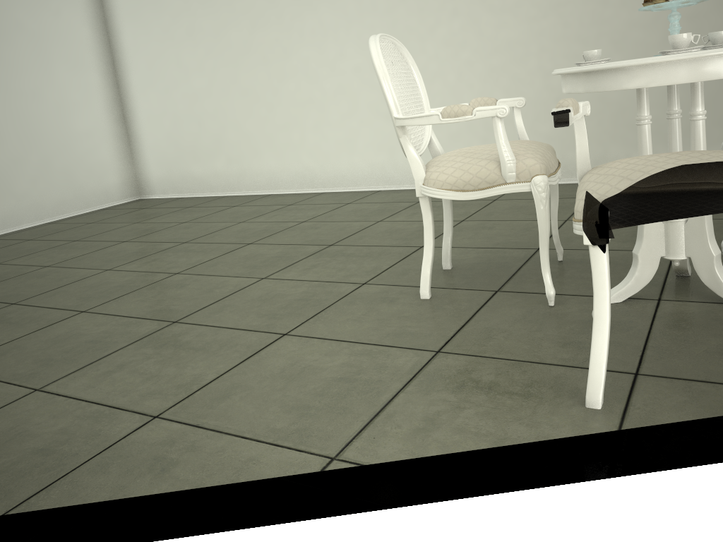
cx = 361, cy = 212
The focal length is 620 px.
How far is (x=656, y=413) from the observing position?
4.88 ft

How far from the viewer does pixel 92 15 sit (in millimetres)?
6560

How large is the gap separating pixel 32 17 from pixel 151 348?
4966 millimetres

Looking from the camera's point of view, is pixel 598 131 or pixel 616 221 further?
pixel 598 131

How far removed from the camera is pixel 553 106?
14.8 feet

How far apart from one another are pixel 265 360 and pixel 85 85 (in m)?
5.38

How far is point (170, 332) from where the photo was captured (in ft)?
8.16

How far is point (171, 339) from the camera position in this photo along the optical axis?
2.41 metres

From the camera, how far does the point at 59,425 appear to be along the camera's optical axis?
1.82m

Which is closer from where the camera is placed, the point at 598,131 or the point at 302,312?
the point at 302,312

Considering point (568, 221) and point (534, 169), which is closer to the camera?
point (534, 169)

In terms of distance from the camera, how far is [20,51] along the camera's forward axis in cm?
589

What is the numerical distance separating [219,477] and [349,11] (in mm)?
4382

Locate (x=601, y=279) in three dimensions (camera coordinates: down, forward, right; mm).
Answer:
(163, 1497, 577)

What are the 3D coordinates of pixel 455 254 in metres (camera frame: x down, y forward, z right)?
(0.21, 3.08, 0.46)

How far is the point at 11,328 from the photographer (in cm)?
282

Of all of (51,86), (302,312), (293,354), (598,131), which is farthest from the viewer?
(51,86)

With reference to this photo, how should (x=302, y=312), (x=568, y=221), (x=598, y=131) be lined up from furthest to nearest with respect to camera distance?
(x=598, y=131) → (x=568, y=221) → (x=302, y=312)

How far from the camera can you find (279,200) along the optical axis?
5576mm

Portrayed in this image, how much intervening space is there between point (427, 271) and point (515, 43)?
2694mm

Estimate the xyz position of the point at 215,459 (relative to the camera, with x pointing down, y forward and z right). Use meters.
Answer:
(0.61, 1.53, -0.36)

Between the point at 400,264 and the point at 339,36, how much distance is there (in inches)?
113

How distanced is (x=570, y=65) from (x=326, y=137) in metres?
2.17
